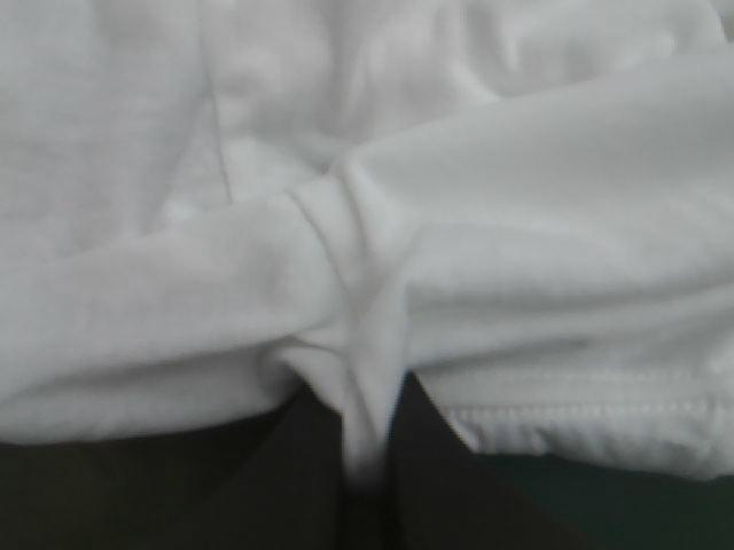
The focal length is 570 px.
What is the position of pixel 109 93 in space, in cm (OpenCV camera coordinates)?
(-5.2, -3.1, 11.7)

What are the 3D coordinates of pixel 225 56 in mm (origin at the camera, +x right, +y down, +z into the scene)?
(-28, -39, 117)

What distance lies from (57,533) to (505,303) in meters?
0.104

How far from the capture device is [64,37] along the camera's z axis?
0.116 metres

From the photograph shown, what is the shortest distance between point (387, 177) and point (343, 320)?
0.030 m

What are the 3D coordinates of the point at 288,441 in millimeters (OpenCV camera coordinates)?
(-11, 28, 83)

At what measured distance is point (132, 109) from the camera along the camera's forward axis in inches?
4.58

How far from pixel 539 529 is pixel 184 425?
0.077 meters

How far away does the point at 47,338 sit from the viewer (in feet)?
0.362

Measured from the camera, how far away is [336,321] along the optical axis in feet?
0.366

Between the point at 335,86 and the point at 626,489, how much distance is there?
107mm

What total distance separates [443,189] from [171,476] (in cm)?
8.3

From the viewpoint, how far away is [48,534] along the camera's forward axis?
120 mm

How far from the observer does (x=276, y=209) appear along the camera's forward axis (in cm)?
11.5

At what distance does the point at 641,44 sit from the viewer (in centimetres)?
11.8

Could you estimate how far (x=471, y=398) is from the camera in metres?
0.114

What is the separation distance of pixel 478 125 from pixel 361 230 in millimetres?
32

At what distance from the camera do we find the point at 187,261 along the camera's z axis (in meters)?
0.115
